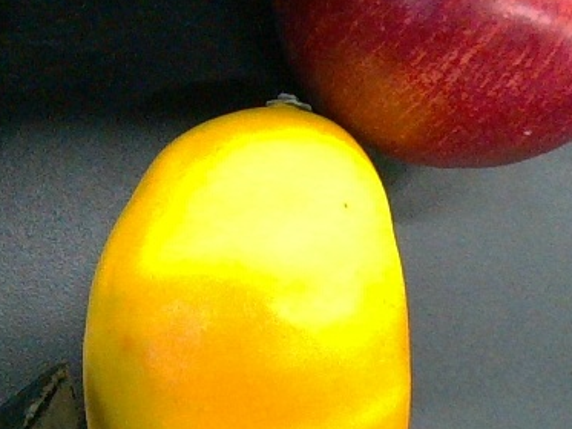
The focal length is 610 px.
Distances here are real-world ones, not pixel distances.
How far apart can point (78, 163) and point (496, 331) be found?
0.363 feet

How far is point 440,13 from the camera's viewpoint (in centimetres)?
8.7

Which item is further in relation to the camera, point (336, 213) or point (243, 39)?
point (243, 39)

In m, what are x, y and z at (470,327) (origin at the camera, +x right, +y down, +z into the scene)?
(0.047, 0.029, 0.155)

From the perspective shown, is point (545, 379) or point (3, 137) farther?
point (545, 379)

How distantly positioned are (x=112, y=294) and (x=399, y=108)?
5.4 centimetres

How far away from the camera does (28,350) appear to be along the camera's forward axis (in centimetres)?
12.9

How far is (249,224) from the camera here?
0.090 metres

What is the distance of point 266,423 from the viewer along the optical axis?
0.087m

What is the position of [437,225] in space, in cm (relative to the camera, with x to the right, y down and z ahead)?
(3.8, 0.3, 15.5)

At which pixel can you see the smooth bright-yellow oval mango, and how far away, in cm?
[249,359], 8.7 cm

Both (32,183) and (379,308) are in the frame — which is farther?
(32,183)

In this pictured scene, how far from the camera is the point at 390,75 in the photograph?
9.5 cm

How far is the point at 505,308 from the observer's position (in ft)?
0.519

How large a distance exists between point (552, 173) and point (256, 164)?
104 mm

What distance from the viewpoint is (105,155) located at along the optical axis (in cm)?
13.6

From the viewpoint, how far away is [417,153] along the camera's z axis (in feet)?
0.355

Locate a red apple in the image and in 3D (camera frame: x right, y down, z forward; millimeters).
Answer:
(496, 5), at (29, -29, 86)

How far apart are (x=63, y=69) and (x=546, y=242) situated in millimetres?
128
